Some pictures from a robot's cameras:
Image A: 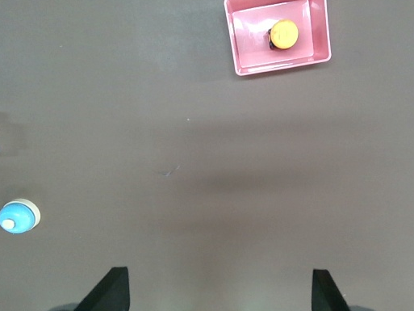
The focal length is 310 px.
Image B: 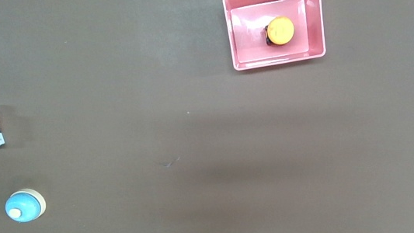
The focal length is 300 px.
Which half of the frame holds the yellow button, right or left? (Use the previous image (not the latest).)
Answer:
right
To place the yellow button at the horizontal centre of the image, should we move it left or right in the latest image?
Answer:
left
